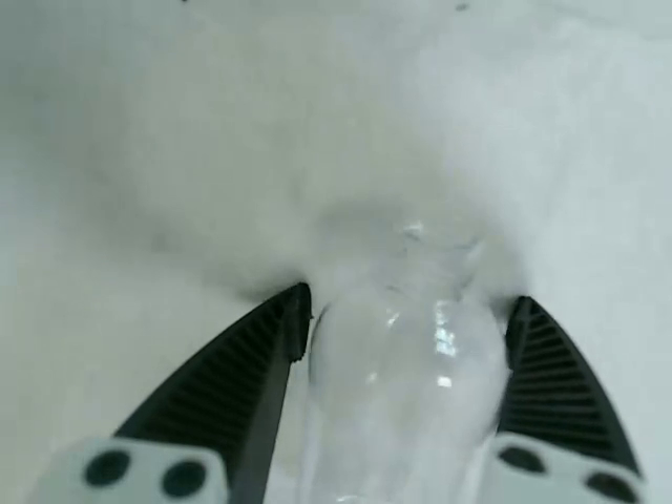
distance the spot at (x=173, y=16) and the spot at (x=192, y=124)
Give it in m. distance from the spot at (x=173, y=16) to the spot at (x=192, y=124) is roughly 0.025 m
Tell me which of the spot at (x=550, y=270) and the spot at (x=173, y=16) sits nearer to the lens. Between the spot at (x=550, y=270) and the spot at (x=173, y=16), the one that comes first in depth is the spot at (x=173, y=16).
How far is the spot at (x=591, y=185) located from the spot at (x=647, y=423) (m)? The distance separating the spot at (x=591, y=185) and the spot at (x=647, y=423) is roughly 0.086 m.
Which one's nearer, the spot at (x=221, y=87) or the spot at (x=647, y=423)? In the comparison between the spot at (x=221, y=87) and the spot at (x=647, y=423), the closer to the camera is the spot at (x=221, y=87).
